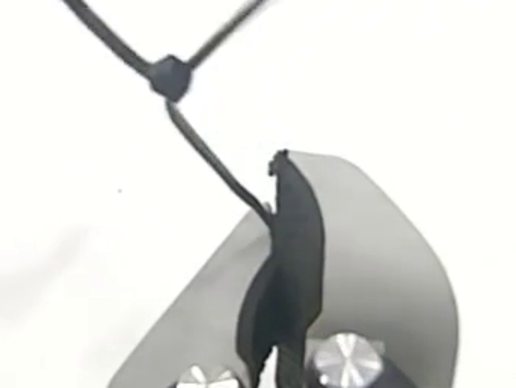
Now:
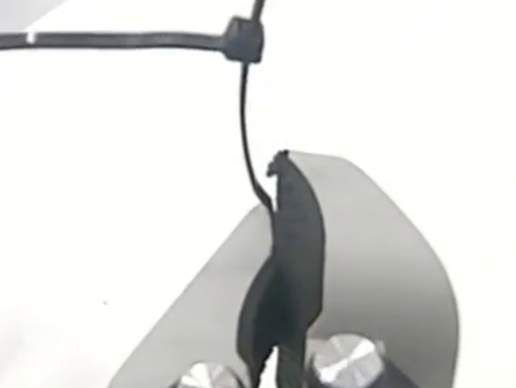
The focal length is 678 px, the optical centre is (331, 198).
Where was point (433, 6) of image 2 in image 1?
out of view
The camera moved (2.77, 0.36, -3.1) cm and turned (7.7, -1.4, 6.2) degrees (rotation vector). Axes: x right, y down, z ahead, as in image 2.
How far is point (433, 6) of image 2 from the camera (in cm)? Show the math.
Same point in image 1: out of view, so can't triangulate
Estimated depth ≈ 39.4 cm
